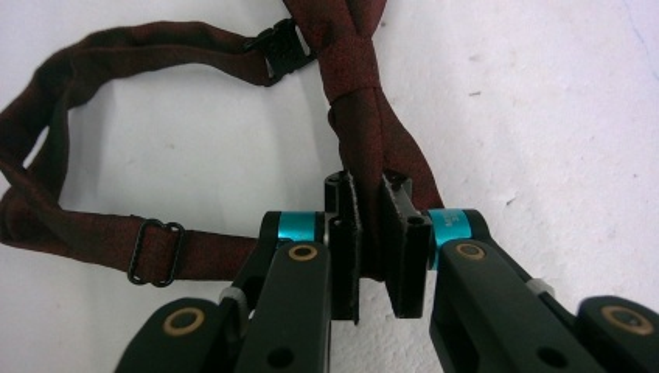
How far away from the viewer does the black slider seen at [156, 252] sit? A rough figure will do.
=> 0.09 meters
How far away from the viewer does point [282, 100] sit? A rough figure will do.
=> 0.13 meters
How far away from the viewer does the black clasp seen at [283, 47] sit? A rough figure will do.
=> 0.10 meters
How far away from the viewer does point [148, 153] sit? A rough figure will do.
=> 0.12 meters
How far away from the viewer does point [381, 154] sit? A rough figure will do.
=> 0.09 meters
